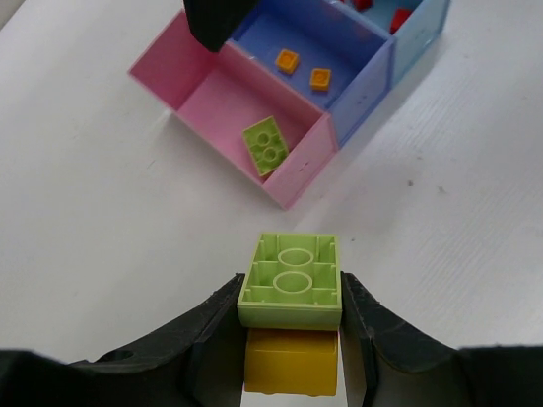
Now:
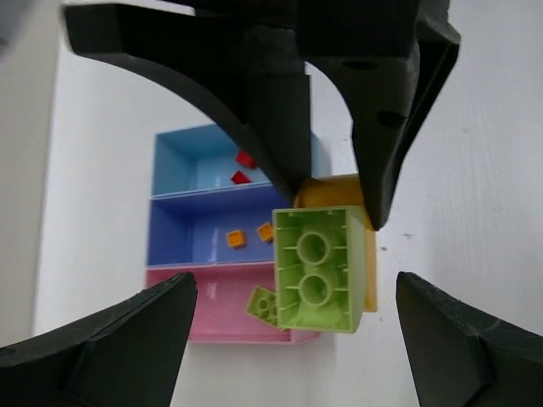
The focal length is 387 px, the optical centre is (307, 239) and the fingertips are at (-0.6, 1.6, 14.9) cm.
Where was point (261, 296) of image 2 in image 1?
[267, 129]
